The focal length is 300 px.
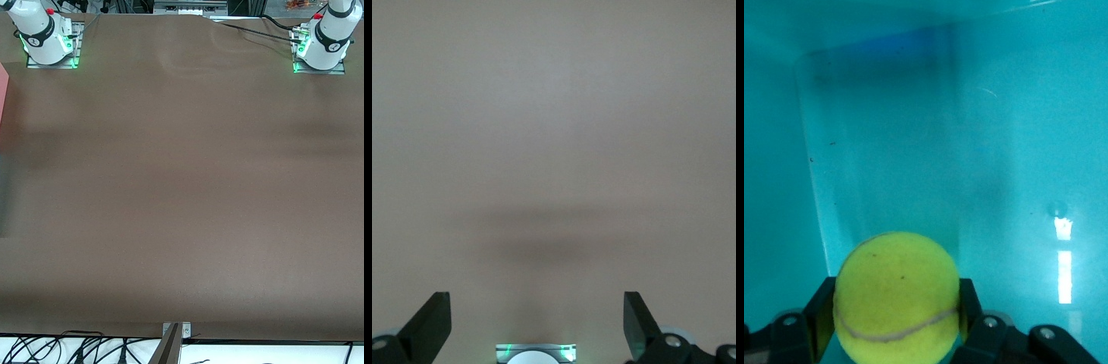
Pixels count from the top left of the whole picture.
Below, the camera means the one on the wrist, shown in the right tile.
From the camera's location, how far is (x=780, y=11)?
5.33 inches

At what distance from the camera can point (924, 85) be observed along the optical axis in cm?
17.3

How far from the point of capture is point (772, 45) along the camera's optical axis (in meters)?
0.163

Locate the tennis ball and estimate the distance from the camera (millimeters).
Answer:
(897, 299), 123 millimeters

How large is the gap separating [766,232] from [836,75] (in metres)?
0.100

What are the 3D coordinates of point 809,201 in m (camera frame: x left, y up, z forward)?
(0.076, -0.013, 0.193)

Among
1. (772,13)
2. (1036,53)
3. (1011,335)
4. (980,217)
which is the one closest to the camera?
(1011,335)

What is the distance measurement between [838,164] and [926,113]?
6.5 centimetres

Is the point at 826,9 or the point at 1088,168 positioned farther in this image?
the point at 1088,168

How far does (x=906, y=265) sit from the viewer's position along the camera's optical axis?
0.427ft

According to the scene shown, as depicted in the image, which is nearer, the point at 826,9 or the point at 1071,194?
the point at 826,9

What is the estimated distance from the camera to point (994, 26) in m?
0.160

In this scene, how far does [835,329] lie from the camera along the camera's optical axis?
0.131 m

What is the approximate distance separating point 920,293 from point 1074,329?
11.3 centimetres

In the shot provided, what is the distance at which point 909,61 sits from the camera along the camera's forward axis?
0.172 meters

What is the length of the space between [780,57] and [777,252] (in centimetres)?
11.3

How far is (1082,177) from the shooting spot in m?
0.164

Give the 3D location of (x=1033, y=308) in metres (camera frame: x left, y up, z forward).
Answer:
(-0.065, -0.077, 0.182)
